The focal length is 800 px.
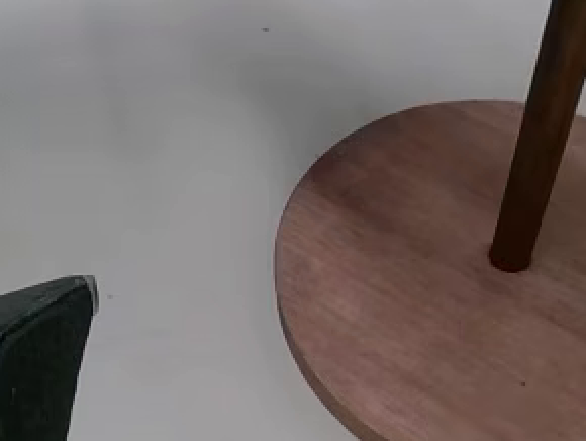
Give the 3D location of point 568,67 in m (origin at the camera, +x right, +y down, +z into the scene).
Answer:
(0.062, -0.034, 0.179)

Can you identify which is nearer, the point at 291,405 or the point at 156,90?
the point at 291,405

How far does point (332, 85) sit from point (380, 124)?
36 mm

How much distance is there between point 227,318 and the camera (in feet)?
0.77

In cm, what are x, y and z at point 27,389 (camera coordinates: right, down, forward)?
(-2.6, 1.6, 7.7)

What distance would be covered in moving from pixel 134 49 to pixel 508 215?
6.75 inches

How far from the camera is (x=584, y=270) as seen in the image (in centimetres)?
23.3

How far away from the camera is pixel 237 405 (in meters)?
0.22

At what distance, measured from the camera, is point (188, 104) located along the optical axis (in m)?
0.30

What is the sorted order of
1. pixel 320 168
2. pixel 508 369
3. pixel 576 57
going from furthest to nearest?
pixel 320 168
pixel 508 369
pixel 576 57

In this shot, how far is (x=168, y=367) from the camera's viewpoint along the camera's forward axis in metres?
0.22

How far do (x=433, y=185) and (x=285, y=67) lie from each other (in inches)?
3.37

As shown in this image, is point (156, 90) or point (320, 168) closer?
point (320, 168)

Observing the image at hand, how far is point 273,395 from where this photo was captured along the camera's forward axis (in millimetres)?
218

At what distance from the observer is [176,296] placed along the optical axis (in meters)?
0.24

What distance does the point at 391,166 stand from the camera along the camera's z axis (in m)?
0.26

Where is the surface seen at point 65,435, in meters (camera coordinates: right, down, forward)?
(-0.026, 0.025, 0.090)

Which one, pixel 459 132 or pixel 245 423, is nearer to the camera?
pixel 245 423

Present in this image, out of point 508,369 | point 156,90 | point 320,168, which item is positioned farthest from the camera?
point 156,90

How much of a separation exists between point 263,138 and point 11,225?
90mm

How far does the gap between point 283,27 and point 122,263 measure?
129mm

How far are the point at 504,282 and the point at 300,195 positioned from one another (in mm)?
68

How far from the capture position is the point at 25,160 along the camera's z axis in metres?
0.28
